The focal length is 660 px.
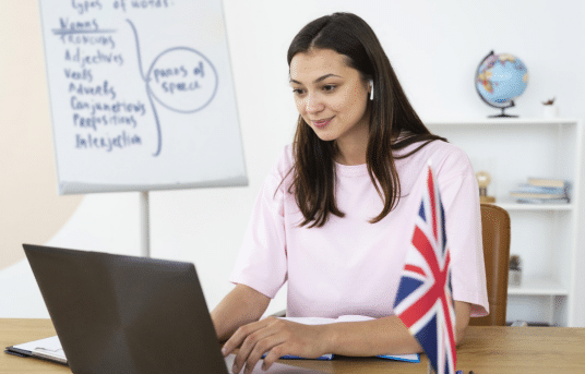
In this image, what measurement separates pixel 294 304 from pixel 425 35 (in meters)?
2.03

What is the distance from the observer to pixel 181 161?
246cm

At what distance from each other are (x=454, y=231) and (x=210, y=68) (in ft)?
4.95

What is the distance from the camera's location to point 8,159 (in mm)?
3271

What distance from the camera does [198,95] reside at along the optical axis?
8.14 feet

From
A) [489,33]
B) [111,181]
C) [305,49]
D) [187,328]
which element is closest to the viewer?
[187,328]

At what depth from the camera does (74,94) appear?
7.95ft

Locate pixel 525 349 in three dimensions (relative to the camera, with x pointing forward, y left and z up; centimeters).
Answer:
(110, -38, -27)

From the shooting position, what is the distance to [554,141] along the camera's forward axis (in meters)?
3.06

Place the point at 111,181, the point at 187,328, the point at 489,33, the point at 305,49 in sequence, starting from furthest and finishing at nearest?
the point at 489,33 → the point at 111,181 → the point at 305,49 → the point at 187,328

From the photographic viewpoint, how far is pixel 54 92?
2.41 metres

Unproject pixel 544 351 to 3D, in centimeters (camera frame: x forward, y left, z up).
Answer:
(108, -41, -27)

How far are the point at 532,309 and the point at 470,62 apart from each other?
1187mm

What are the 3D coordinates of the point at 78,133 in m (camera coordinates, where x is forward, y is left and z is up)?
(2.41, 0.78, 0.19)

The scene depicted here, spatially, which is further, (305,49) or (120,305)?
(305,49)

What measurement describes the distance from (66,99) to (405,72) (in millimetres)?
1540

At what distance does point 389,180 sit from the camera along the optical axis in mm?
1384

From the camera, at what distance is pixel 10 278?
3343 millimetres

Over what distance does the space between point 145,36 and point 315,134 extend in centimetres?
124

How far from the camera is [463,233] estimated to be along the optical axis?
1217 mm

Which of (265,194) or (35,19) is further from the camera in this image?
(35,19)

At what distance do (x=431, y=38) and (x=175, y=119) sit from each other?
52.4 inches

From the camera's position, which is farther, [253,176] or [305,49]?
[253,176]
